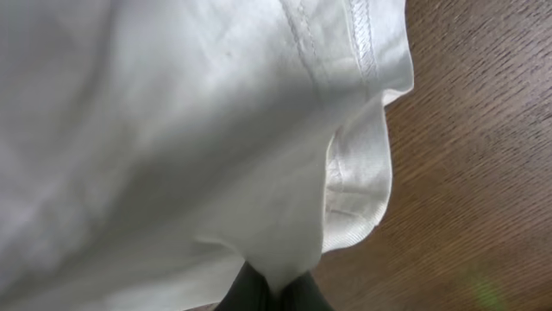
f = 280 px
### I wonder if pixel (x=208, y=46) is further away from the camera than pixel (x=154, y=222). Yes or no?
No.

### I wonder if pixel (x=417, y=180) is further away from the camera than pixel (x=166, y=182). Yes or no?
No.

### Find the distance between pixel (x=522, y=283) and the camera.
14.9 cm.

